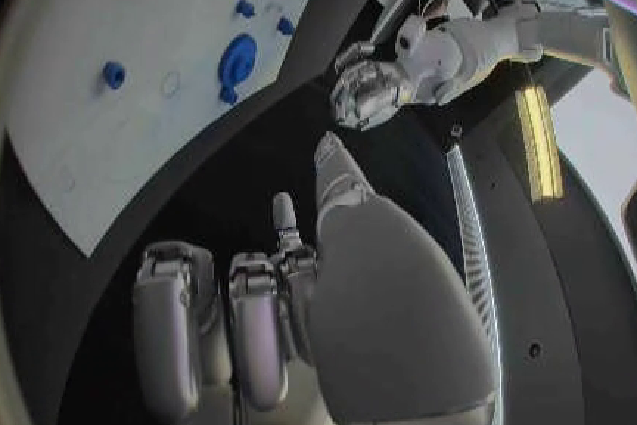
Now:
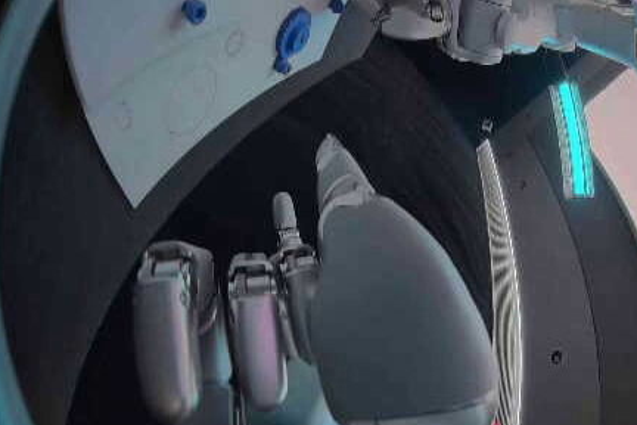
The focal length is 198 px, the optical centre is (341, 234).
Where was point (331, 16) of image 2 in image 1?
[281, 38]
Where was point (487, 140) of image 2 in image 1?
[456, 145]
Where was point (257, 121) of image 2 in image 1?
[210, 151]
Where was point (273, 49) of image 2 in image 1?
[217, 81]
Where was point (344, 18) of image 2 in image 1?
[297, 38]
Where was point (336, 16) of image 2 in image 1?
[288, 38]
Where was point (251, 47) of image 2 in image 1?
[190, 84]
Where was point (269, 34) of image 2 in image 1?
[209, 68]
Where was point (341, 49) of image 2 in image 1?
[298, 67]
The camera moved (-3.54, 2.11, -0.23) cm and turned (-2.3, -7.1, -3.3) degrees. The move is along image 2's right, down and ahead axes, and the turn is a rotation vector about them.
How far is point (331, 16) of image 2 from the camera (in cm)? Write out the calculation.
Match in image 1: (281, 38)
Lens distortion: too large to triangulate
Depth by eye: about 26.3 cm
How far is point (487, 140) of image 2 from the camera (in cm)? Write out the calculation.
Match in image 1: (456, 145)
Lens distortion: too large to triangulate
Depth by eye: about 235.2 cm
